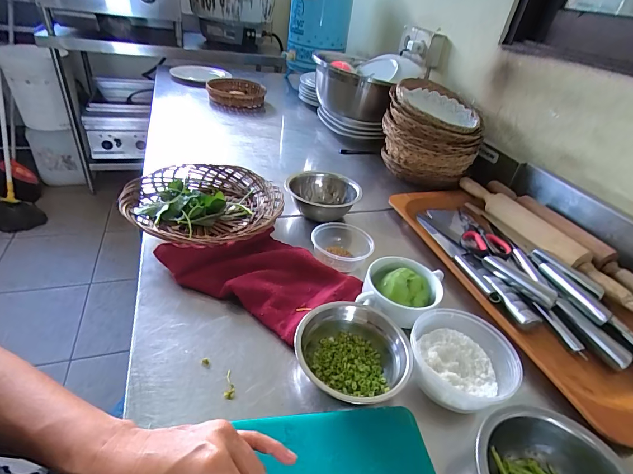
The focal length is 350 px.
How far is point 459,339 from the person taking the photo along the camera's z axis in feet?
1.403

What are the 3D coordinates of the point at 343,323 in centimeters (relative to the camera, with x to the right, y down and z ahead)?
(3.4, 11.0, 44.3)

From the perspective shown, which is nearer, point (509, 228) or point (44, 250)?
point (509, 228)

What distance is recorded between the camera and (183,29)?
6.368 feet

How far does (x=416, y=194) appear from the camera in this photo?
2.495 ft

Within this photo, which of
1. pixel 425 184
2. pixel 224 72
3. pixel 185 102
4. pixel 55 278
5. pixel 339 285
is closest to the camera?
pixel 339 285

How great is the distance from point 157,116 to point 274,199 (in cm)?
87.2

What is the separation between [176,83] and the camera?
1250 mm

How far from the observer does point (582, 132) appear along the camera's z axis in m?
0.747

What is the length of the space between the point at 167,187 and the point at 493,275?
573 millimetres

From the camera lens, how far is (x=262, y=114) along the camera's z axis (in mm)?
1127

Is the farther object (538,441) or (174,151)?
(174,151)

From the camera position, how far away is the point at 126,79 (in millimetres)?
2020

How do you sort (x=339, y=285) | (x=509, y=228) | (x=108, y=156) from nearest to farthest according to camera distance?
(x=339, y=285) < (x=509, y=228) < (x=108, y=156)

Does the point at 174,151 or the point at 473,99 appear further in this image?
the point at 174,151

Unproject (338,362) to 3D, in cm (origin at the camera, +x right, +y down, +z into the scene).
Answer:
(2.5, 14.4, 40.3)

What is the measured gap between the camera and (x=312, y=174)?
2.302 feet

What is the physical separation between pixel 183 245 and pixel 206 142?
66.4 cm

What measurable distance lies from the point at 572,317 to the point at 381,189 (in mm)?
469

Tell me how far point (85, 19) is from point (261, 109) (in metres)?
1.159

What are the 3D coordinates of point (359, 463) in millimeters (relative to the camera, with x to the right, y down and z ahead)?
(40, 208, 322)

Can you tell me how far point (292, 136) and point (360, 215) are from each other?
0.415 m

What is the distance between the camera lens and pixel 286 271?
0.513 meters
